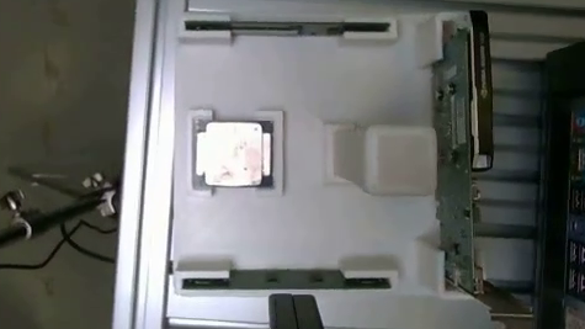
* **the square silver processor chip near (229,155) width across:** 0.053 m
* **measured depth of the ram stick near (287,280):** 0.318 m
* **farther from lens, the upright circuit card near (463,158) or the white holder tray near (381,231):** the white holder tray
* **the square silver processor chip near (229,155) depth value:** 0.323 m
